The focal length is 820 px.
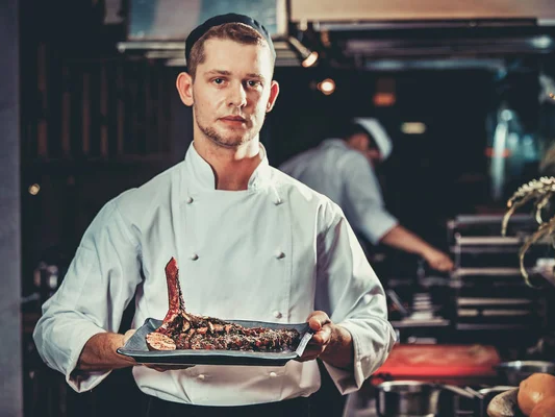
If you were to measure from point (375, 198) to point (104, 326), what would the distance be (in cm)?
347

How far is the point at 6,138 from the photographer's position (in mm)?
3582

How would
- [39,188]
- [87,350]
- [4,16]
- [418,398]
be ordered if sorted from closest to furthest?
[87,350] → [418,398] → [4,16] → [39,188]

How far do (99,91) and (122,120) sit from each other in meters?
0.26

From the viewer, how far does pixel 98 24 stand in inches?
217

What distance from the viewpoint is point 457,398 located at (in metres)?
3.07

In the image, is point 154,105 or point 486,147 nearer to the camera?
point 154,105

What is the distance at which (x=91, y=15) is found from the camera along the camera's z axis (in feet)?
18.1

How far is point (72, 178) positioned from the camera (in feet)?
19.2

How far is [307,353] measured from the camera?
2.07 m

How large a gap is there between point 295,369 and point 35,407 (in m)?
2.14

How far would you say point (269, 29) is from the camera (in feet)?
12.3

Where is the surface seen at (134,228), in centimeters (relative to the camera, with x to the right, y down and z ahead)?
(-41, 6, 234)

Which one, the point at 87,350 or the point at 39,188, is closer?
the point at 87,350

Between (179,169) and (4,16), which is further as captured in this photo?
(4,16)

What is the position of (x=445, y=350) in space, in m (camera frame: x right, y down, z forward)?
(0.83, 0.70, 4.06)

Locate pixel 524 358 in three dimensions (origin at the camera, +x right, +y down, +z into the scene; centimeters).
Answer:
(120, 73, 401)

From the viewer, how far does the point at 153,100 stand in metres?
6.29

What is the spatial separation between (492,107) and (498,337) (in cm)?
540

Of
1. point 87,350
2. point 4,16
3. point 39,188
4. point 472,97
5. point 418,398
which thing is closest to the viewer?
point 87,350

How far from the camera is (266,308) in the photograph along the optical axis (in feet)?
7.54

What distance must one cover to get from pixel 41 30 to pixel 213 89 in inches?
135

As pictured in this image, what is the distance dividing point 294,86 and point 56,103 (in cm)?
367
